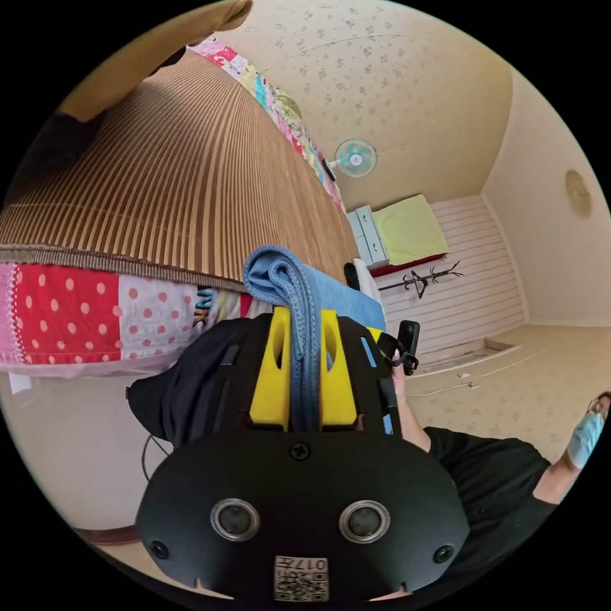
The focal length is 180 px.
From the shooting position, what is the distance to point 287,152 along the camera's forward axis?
1.955 feet

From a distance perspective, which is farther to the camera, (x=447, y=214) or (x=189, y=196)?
(x=447, y=214)

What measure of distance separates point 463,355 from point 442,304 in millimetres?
835

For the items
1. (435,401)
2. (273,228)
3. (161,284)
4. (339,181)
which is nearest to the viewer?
(161,284)

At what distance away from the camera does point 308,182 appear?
2.411ft

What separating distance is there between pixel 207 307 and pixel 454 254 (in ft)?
10.69

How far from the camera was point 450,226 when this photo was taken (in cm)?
221.7

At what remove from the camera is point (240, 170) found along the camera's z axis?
297 millimetres

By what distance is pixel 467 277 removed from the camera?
2.13 metres

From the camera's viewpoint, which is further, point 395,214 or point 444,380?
point 395,214

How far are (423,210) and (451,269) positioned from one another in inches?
38.55

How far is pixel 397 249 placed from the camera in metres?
2.27

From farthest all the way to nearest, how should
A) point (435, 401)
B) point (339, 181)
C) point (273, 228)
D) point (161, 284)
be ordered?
point (339, 181), point (435, 401), point (273, 228), point (161, 284)

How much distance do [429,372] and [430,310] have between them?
110.3 centimetres

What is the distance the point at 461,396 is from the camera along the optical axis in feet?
3.07

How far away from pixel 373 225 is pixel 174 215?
8.536 ft

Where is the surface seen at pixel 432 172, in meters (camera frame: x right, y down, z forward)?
(1.648, -1.862, 1.616)

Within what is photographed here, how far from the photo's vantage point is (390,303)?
261.7 cm

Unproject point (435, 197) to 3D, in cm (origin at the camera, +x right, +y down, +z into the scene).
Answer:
(206.7, -186.0, 214.9)

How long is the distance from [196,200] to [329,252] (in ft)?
1.93

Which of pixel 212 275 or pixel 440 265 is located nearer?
pixel 212 275

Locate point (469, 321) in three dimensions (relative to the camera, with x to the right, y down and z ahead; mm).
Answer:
(2484, 163, 2125)

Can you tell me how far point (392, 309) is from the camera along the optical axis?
2.61 m
